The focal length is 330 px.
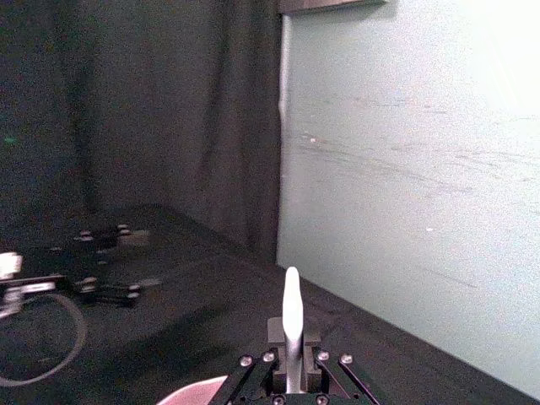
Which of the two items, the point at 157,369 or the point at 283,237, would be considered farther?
the point at 283,237

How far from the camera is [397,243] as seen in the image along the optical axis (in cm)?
75.5

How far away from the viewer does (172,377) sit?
0.36 metres

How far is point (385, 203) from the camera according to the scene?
756 mm

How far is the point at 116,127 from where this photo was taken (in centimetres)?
76.1

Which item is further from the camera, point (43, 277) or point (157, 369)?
point (157, 369)

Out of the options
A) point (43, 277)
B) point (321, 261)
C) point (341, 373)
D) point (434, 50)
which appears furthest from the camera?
point (321, 261)

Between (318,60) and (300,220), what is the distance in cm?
42.2

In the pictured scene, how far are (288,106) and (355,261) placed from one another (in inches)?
17.44

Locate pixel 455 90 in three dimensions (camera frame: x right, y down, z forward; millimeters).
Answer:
(346, -210, 614)

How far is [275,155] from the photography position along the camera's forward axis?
89.9 centimetres

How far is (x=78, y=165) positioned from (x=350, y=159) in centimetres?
62.6

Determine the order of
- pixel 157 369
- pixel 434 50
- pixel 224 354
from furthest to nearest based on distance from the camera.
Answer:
pixel 434 50 → pixel 224 354 → pixel 157 369

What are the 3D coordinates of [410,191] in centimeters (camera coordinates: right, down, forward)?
(30.3, -2.6, 71.1)

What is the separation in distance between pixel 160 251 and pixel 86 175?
0.30 meters

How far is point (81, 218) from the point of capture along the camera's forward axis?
29.95 inches

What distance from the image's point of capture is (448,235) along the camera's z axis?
67.5 centimetres

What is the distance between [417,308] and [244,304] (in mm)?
471

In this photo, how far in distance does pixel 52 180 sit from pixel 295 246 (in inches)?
24.90

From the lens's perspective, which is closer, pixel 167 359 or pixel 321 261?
pixel 167 359

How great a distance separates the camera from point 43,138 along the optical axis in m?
0.68

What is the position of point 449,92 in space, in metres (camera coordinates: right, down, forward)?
(0.339, -0.209, 0.621)

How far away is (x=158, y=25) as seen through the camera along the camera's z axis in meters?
0.73
